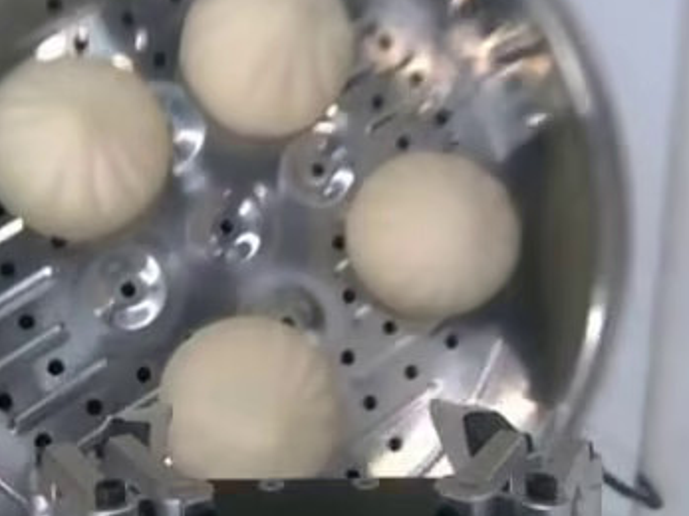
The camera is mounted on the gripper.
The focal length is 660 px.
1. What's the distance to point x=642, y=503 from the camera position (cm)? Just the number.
48.8
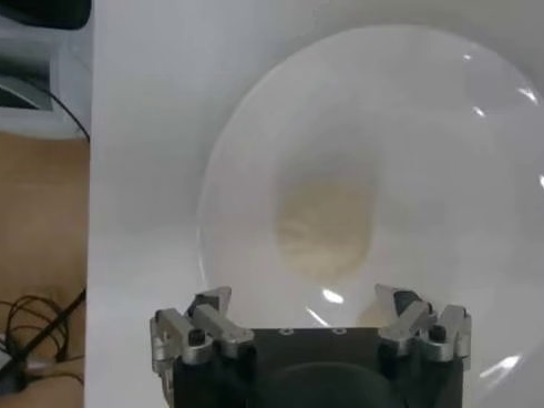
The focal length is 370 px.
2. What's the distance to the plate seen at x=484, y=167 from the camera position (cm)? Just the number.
29.8
